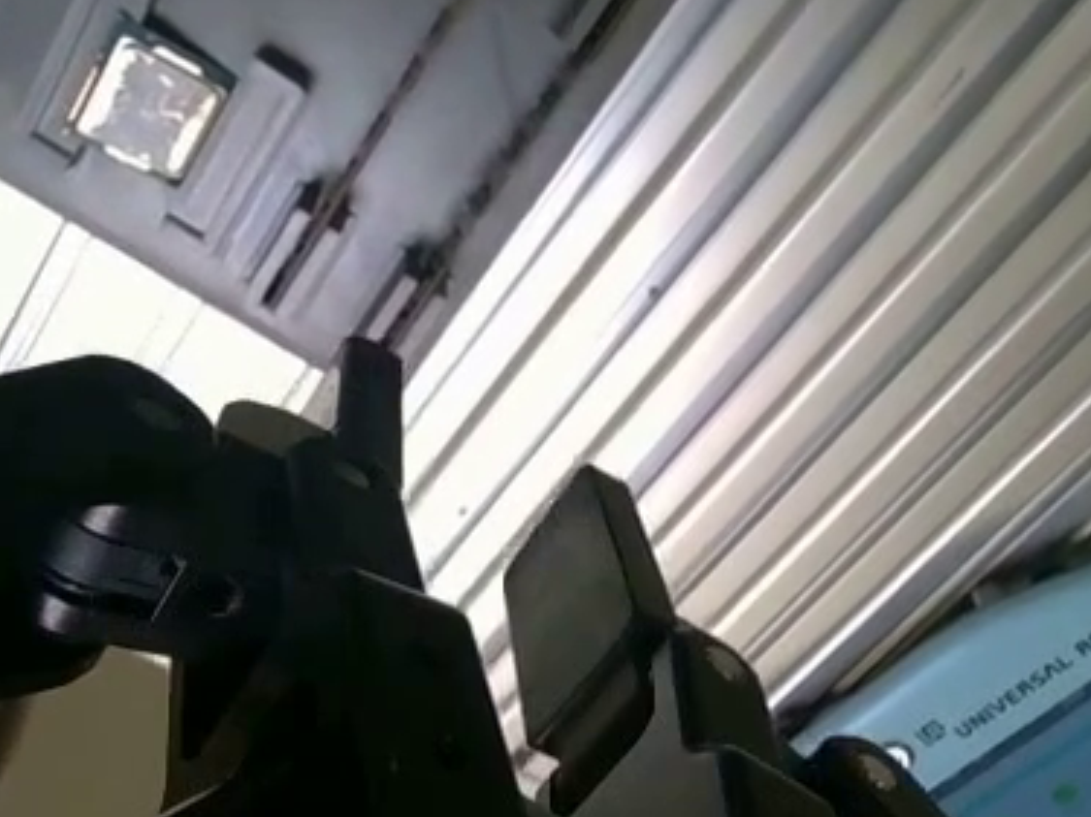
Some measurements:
> Does the processor chip located at (152,106) measure less than 7 centimeters from side to side?
1: No 2: Yes
2
> What is the distance between the camera and the processor chip located at (152,106)?
1: 31.9 centimeters 2: 19.1 centimeters
1
